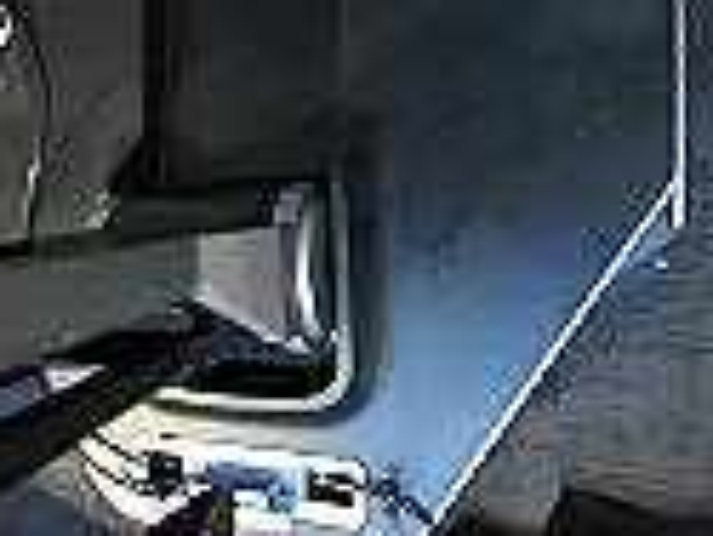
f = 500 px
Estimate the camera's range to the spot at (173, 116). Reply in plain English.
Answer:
The distance from the camera to the spot at (173, 116) is 467 mm.
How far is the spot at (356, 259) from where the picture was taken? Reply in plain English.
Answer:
The spot at (356, 259) appears at a camera distance of 399 mm.
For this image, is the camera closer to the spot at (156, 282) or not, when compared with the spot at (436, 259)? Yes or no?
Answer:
Yes
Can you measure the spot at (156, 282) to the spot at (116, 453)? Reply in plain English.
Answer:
The segment joining the spot at (156, 282) and the spot at (116, 453) has a length of 320 mm.
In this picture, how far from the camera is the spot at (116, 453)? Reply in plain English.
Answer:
The photo places the spot at (116, 453) at a depth of 444 mm.
